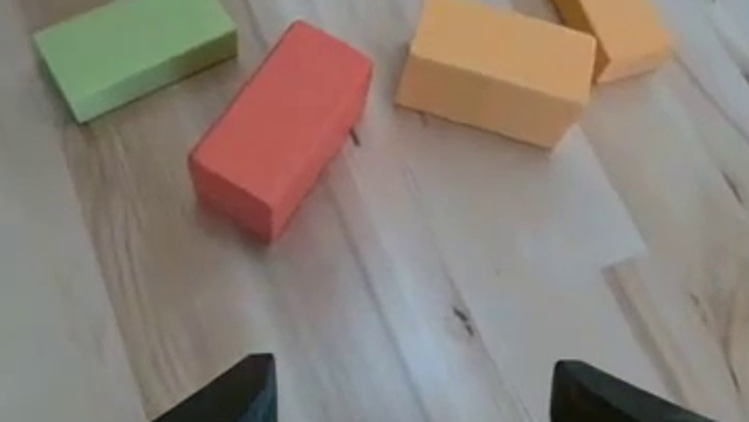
If one arm comes in from the left edge of the photo and another from the right, which arm is nearer to the green block located at [142, 42], left or right?
left
Compared with the green block located at [142, 42], which side edge of the frame is the orange block located at [261, 153] closer to, right or left?
right
If the robot shifts sideways to the camera's left, does it go toward or away from the orange block located at [261, 153]?
toward
